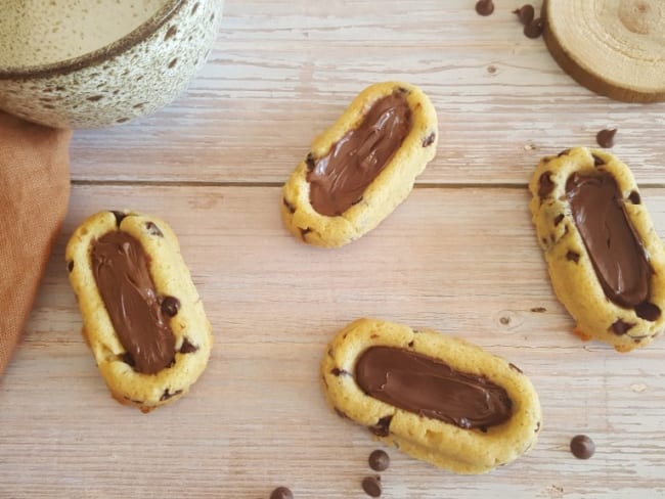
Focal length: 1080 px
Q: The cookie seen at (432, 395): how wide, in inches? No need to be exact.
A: The cookie seen at (432, 395): about 2 in.
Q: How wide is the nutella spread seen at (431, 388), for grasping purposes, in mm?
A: That'd be about 20 mm.
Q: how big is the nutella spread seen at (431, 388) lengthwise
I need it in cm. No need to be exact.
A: Around 6 cm long.
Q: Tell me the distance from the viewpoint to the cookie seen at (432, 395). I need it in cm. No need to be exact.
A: Roughly 39 cm.
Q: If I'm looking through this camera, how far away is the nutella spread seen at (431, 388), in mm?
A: Around 393 mm.
